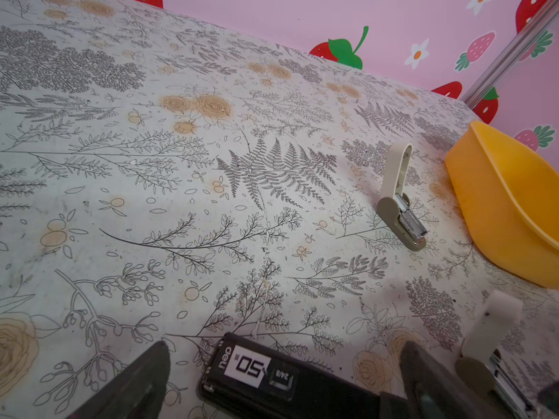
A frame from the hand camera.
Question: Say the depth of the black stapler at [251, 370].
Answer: 124mm from the camera.

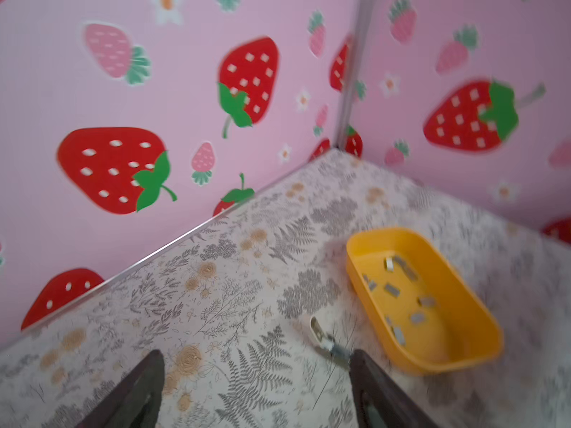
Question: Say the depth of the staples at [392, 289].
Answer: 480mm from the camera.

